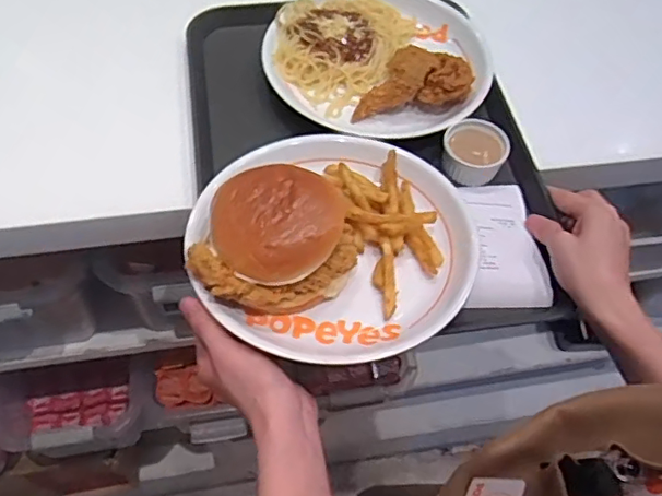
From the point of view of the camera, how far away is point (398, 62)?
60.7 cm

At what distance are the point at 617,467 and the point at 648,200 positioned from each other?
69.6cm

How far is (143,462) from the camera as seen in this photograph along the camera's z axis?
1202 mm

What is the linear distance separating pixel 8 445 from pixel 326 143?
0.645 meters

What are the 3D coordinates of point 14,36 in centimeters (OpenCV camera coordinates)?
(-63.2, -42.2, 125.0)

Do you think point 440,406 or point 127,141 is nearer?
point 440,406

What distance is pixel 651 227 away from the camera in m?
0.843

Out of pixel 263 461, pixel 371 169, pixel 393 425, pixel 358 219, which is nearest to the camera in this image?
pixel 263 461

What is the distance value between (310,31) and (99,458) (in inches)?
30.78

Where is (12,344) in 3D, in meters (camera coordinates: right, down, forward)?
(-0.402, 0.122, 0.791)

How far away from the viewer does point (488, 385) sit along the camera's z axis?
4.280 feet

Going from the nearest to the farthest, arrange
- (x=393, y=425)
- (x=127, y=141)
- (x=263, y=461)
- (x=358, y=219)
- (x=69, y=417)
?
(x=263, y=461) < (x=358, y=219) < (x=69, y=417) < (x=393, y=425) < (x=127, y=141)

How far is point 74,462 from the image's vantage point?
102.3 cm

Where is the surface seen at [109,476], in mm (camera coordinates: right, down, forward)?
(-391, 404, 1105)

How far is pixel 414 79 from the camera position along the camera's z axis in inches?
23.12

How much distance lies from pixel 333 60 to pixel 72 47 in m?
0.935

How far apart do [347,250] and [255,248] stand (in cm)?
7.2

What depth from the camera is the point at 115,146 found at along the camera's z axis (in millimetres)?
1544

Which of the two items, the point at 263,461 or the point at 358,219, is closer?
the point at 263,461

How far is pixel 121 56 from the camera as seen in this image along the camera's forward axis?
4.590 ft

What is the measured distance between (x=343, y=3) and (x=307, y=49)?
0.261 feet

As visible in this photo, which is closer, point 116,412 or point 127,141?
point 116,412

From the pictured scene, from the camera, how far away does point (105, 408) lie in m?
0.974
